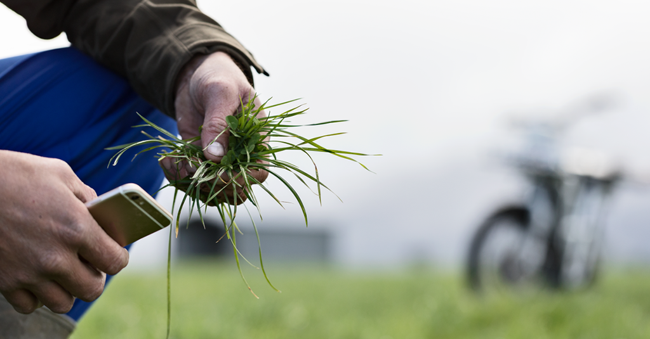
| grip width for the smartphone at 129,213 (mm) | 75 |
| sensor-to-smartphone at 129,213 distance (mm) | 494 |
